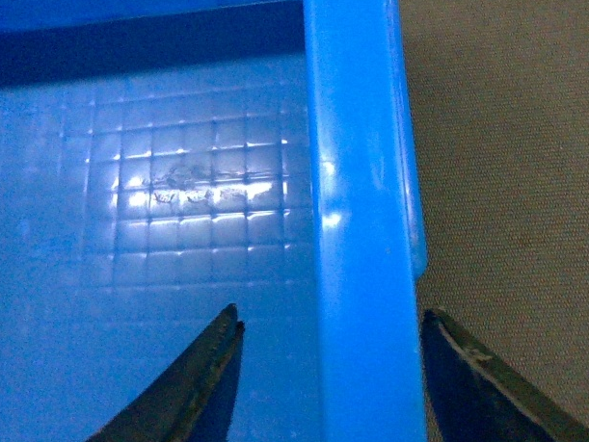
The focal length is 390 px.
Prompt: Please give distance of pixel (32, 299) from pixel (8, 414). Use cm.
Response: 6.6 cm

Prompt: Give me the range from the camera to pixel (372, 376). Use cm.
Response: 6.9 cm

Prompt: Estimate depth: pixel (32, 299). Use cm.
Response: 23.2 cm

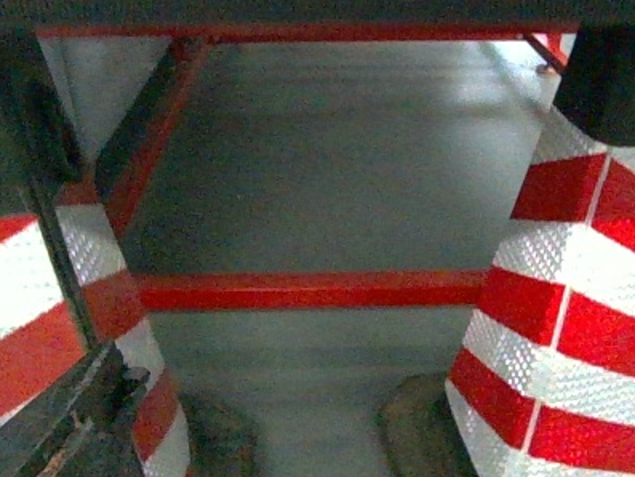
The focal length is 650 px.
Prompt: Please give distance of pixel (101, 314) from pixel (624, 461). Use cm.
Response: 54.4 cm

Prompt: Give me the range from the camera to pixel (101, 314). Use cm.
Response: 52.1 cm

Prompt: Estimate depth: pixel (163, 455). Use cm.
Response: 63.7 cm

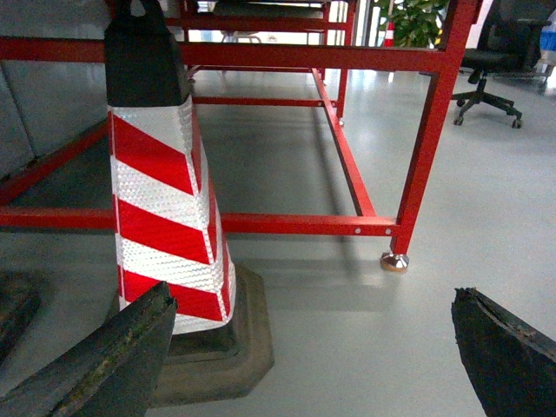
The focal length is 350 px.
Prompt: Please give distance of pixel (333, 246) from pixel (21, 314). Use cm.
Response: 78.7 cm

Prompt: Give me the range from the camera to pixel (263, 324). Use cm.
Response: 75.6 cm

Prompt: Estimate depth: pixel (333, 246). Use cm.
Response: 105.2 cm

